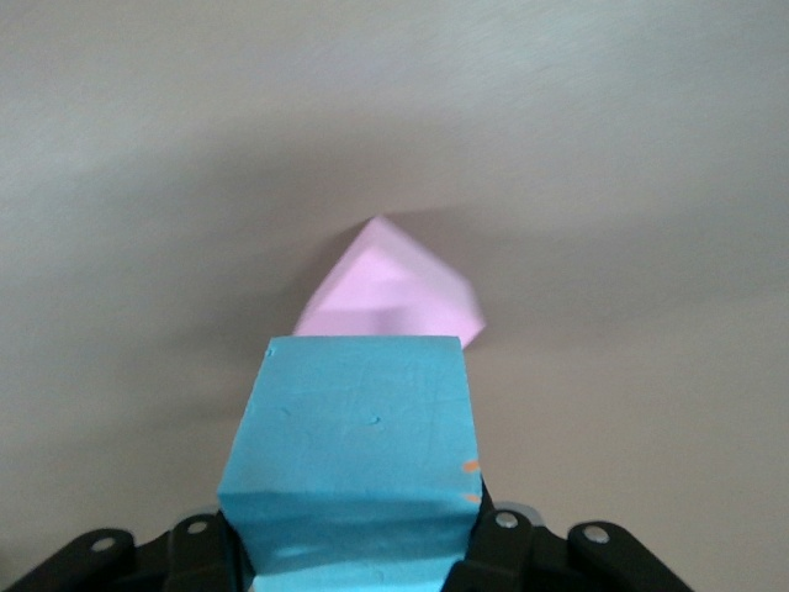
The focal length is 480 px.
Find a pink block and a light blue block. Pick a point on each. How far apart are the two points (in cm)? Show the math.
Pink block: pixel (387, 289), depth ≈ 20.1 cm
Light blue block: pixel (351, 484), depth ≈ 11.2 cm
Offset in the image plane ≈ 4.8 cm
Depth offset = 20.1 - 11.2 = 8.9 cm
Total distance = √(offset in the image plane² + depth offset²) = √(4.8² + 8.9²) = 10.1 cm
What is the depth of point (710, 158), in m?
0.23
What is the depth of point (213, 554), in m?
0.10
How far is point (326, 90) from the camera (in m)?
0.22
